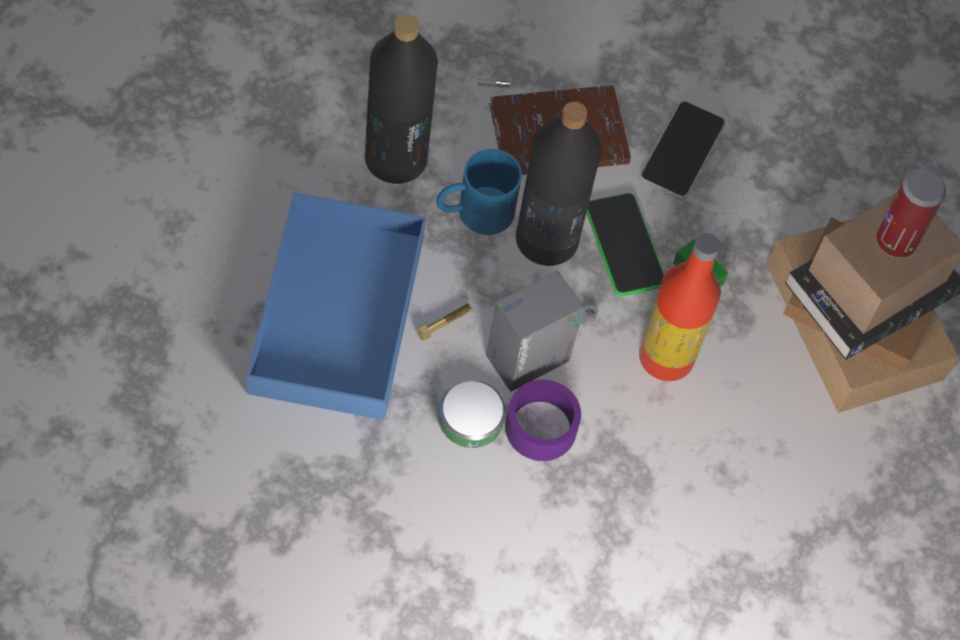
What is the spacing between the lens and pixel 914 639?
99.01 inches

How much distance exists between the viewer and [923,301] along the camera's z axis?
259.4 centimetres

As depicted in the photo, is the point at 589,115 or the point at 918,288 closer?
the point at 918,288

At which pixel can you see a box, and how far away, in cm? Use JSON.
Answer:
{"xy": [534, 330], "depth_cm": 250.4}

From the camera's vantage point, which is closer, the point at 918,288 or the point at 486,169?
the point at 918,288

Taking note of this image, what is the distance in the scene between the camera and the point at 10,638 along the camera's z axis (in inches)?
95.33

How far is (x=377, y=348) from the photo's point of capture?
2.642 m

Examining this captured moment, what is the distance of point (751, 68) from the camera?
2.908 m

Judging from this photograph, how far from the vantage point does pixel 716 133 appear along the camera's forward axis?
284.0 cm

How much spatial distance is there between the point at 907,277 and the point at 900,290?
19 millimetres

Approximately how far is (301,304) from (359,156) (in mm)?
249

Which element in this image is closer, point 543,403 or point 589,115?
point 543,403

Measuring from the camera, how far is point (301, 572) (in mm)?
2491

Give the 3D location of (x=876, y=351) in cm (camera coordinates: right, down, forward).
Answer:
(51.7, 4.1, 260.3)

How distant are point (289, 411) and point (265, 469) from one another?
0.087 m

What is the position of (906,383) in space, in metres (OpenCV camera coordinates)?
(0.566, 0.084, 2.648)

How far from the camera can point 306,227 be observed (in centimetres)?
272.0

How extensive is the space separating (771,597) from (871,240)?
1.538 feet
